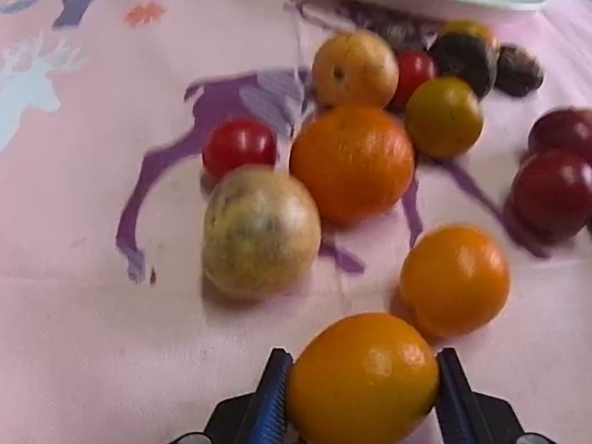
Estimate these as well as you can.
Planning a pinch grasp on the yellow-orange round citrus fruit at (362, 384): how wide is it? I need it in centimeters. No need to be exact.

4 cm

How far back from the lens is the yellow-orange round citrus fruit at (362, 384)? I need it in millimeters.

103 mm

